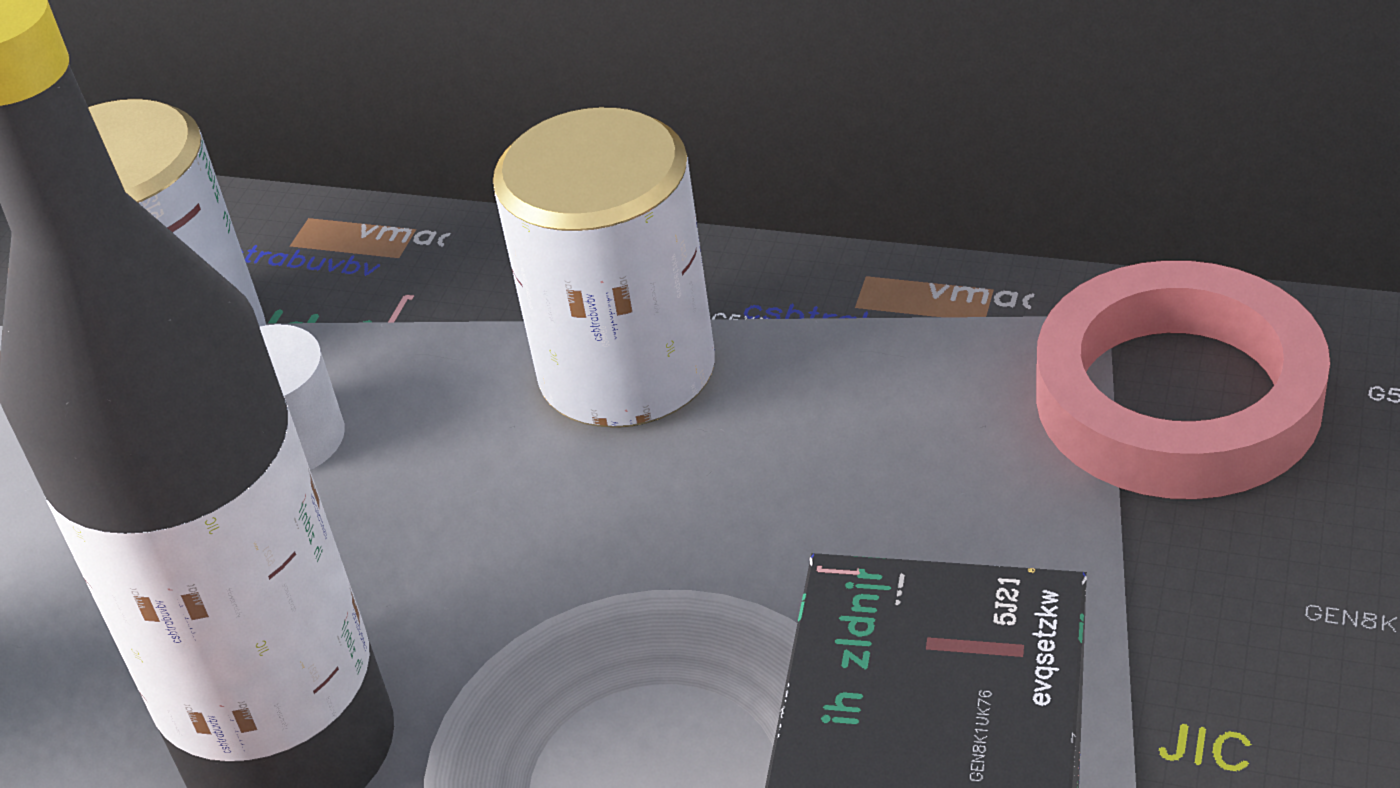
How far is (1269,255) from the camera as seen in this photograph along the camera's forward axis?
1.145 meters

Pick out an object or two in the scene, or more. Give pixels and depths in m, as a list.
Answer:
- bottle (172, 458): 0.558 m

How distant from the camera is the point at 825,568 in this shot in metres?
0.474

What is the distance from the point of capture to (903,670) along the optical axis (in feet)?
1.475

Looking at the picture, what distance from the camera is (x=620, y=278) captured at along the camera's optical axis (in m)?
0.743

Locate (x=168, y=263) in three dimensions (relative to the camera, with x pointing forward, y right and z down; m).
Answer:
(0.549, -0.147, -0.036)

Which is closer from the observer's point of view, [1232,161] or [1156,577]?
[1156,577]

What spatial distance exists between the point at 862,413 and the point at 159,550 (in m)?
0.310

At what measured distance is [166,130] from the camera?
79.5 centimetres

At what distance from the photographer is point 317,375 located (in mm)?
786

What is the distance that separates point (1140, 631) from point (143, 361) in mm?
357

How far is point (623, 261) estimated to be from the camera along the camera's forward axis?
739 mm

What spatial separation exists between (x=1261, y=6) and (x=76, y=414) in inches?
27.80

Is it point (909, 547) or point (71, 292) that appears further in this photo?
point (909, 547)

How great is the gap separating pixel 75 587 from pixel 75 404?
24.6 cm

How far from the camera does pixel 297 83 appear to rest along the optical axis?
1.269 metres

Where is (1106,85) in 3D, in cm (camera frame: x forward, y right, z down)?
(109.7, 22.5, -17.0)

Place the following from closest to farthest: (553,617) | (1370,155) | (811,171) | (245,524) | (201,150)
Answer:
(245,524) → (553,617) → (201,150) → (1370,155) → (811,171)
